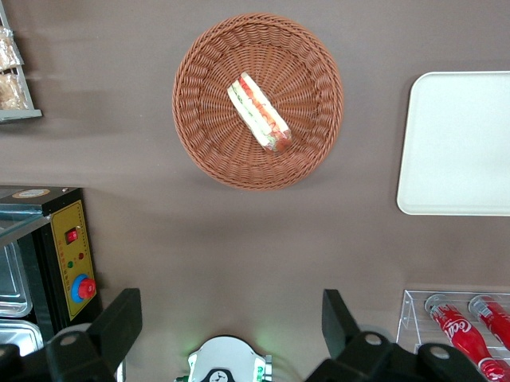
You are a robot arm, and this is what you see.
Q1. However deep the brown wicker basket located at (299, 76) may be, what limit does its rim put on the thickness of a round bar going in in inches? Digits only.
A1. 11

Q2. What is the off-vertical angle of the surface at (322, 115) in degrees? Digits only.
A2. 33

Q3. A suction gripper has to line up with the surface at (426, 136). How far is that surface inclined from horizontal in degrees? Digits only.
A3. 0

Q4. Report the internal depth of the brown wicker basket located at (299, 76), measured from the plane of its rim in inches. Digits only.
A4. 2

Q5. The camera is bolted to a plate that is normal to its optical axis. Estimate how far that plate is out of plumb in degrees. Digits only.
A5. 73

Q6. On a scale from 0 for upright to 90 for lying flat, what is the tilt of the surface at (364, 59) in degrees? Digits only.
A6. 90

